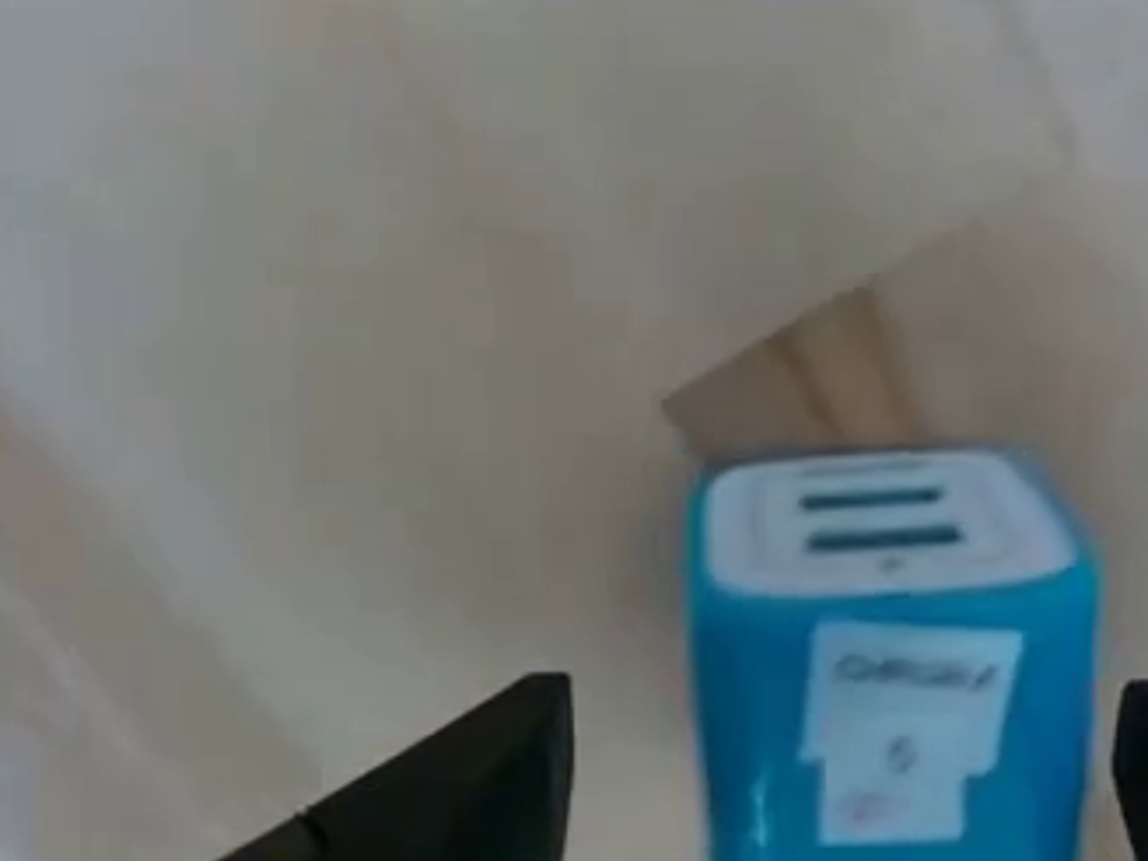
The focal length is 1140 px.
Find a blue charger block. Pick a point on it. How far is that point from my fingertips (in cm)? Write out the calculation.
Where the fingertips would meet: pixel (855, 724), depth ≈ 10.9 cm
Blue charger block: pixel (894, 575), depth ≈ 8.5 cm
Ahead = object depth - fingertip depth = 8.5 - 10.9 = -2.4 cm
Right of the fingertips ≈ 0.1 cm
Down from the fingertips ≈ -1.5 cm
Straight-line distance = sqrt(ahead^2 + right^2 + down^2) = sqrt((-2.4)^2 + 0.1^2 + (-1.5)^2) = 2.8 cm
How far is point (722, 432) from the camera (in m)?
0.105
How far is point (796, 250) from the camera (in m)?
0.099
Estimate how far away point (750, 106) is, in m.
0.094
